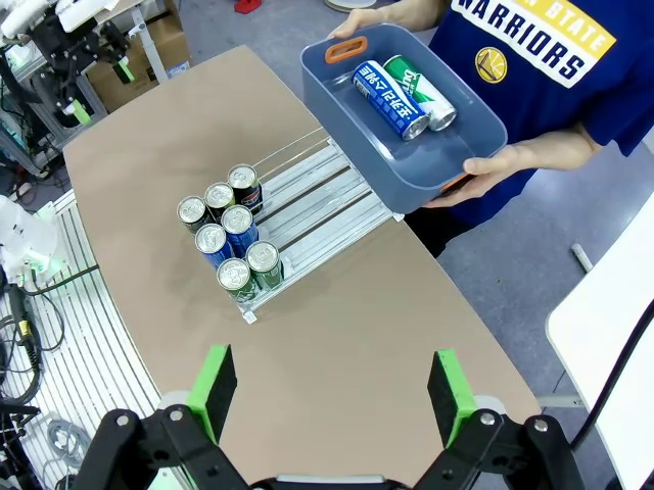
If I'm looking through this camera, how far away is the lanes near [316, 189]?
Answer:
76.7 cm.
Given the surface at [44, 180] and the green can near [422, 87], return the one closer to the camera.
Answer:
The green can near [422, 87].
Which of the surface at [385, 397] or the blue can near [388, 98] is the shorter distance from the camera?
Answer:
The blue can near [388, 98].
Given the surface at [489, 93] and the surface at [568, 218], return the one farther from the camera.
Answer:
The surface at [568, 218].
